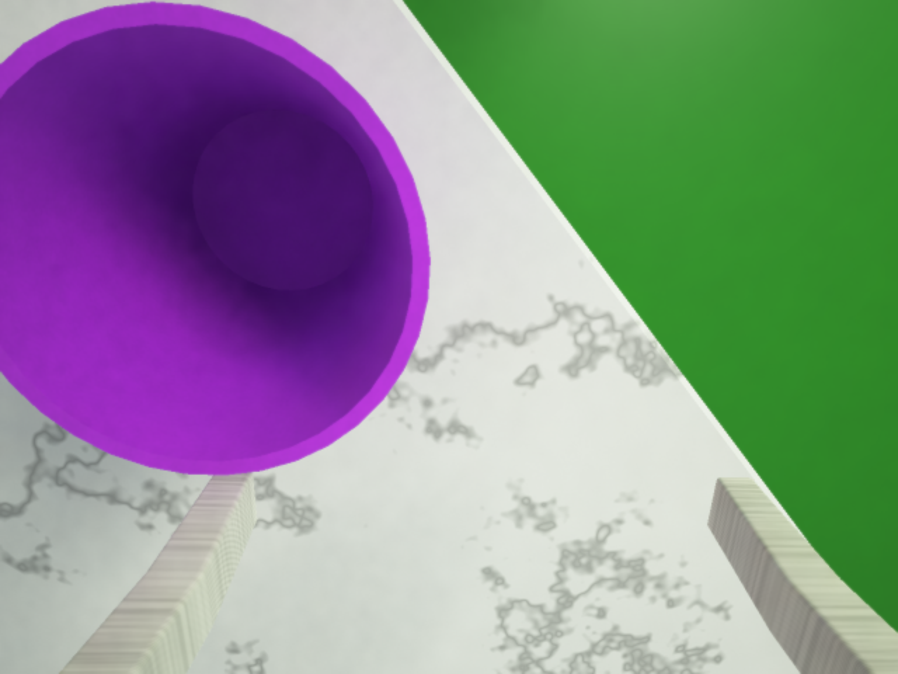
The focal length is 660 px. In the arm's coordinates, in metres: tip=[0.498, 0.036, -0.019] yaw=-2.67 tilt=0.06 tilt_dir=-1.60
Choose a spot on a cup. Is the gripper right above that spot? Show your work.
Cup: pixel (201, 240)
Spot straight below the gripper: (461, 356)
Gap right in the image ~ -0.074 m
Gap up in the image ~ 0.035 m
Image right, in the arm's axes = (cos(yaw), sin(yaw)) = (cos(-2.67), sin(-2.67)) = (-0.891, -0.454)
Image up, in the arm's axes = (-sin(yaw), cos(yaw)) = (0.454, -0.891)
Move = gap right * image right + gap up * image up = -0.074 * (-0.891, -0.454) + 0.035 * (0.454, -0.891) = (0.082, 0.002) m
Goal = tip + move = (0.498, 0.036) + (0.082, 0.002) = (0.580, 0.038) m
Length of the move = sqrt(0.082**2 + 0.002**2) = 0.082 m
Lined up (within 0.02 m)? 0.082 >= 0.02, so no
